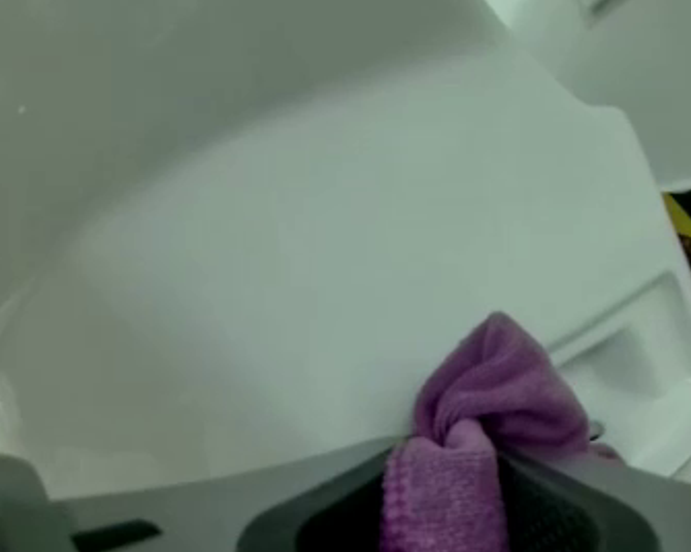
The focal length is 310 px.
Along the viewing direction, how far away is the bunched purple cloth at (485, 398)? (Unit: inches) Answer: ~3.5in
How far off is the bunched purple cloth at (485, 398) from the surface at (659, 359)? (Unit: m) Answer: ~0.105m
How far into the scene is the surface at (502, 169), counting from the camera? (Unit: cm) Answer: ~10.5cm
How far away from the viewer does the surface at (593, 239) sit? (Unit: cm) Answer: ~9.9cm
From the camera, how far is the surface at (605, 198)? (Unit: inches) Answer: ~3.9in
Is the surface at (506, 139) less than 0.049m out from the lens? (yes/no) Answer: No
